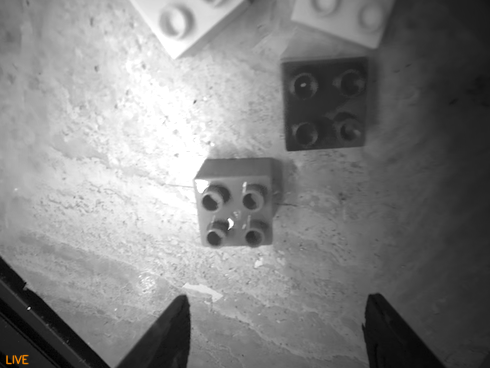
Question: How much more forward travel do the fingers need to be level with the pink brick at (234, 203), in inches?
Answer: roughly 1.2 inches

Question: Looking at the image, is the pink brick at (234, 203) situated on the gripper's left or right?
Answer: left

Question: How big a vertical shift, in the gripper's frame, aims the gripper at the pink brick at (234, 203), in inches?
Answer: up by 0.8 inches

